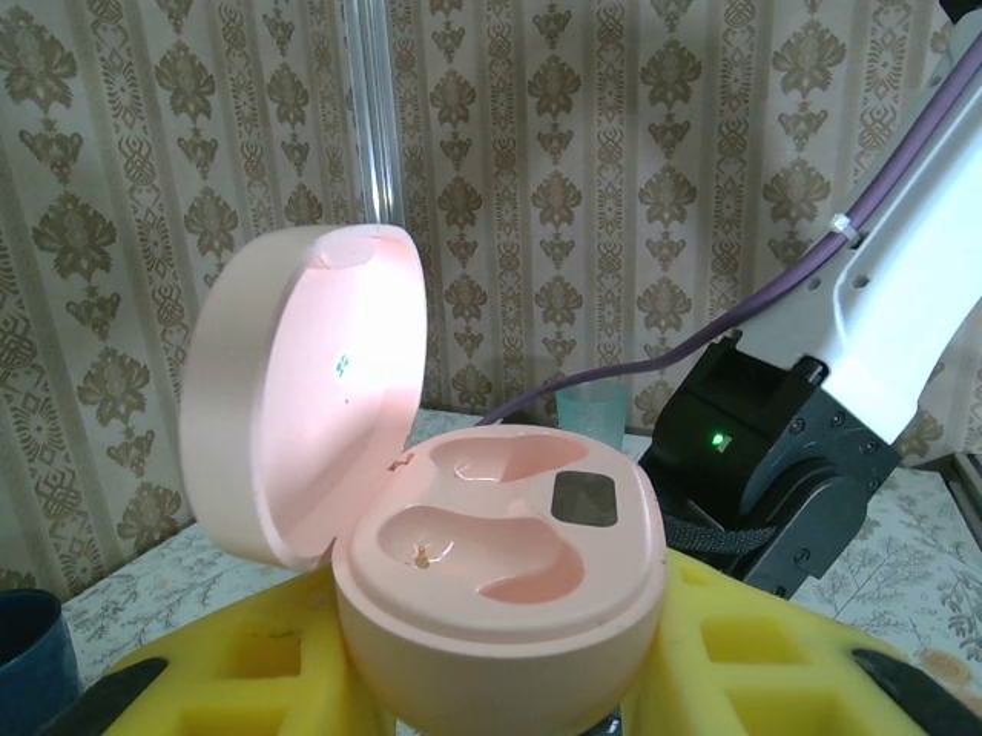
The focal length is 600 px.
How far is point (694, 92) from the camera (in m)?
0.678
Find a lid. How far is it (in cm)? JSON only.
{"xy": [304, 483], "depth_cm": 7.6}
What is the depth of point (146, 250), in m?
0.562
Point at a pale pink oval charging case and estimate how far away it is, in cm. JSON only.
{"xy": [496, 552], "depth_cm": 6.8}
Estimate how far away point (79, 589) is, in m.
0.526
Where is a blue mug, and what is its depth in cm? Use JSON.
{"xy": [39, 666], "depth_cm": 33.6}
